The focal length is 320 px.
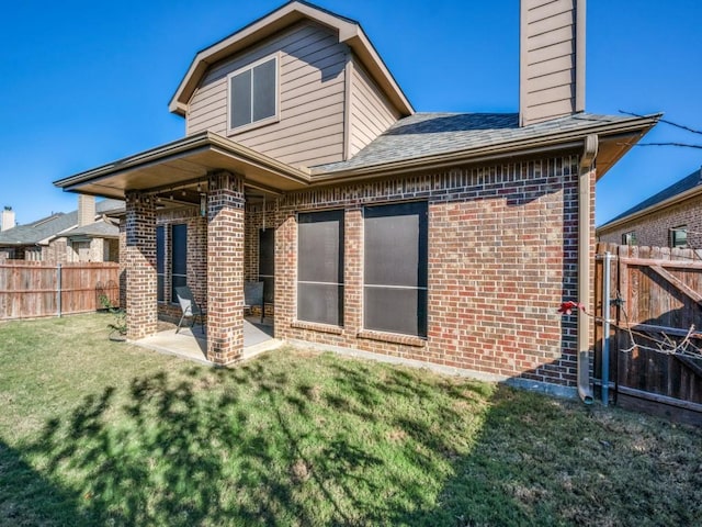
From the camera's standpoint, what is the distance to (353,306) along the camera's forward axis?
550cm

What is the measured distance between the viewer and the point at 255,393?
13.2ft

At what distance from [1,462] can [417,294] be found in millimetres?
4809

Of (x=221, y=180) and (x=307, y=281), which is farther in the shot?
(x=307, y=281)

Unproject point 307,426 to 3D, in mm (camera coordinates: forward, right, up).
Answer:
(3268, -441, -1657)

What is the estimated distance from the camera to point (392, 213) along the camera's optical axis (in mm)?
5281

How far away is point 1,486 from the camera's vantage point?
8.11 feet

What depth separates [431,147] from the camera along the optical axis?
5.09 metres

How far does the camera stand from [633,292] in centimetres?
380

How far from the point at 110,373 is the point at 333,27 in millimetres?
7040

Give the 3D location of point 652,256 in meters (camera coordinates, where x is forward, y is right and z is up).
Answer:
(3.75, 3.51, 0.08)

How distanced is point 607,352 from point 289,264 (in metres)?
4.98

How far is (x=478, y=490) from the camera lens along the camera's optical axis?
2.44 m

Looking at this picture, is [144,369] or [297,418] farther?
[144,369]

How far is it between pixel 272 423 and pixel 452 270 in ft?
10.1

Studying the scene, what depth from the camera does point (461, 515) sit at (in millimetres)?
2209

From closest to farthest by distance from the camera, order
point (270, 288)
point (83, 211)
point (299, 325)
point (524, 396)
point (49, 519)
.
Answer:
point (49, 519), point (524, 396), point (299, 325), point (270, 288), point (83, 211)

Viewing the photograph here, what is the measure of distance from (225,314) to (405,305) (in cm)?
283

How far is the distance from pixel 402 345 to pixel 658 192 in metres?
16.5

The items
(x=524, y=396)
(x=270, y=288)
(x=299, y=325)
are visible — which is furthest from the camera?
(x=270, y=288)

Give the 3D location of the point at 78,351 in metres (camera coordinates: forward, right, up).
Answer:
(5.78, -4.90, -1.59)

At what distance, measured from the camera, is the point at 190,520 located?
2.16 meters

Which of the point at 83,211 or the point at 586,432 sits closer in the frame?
the point at 586,432
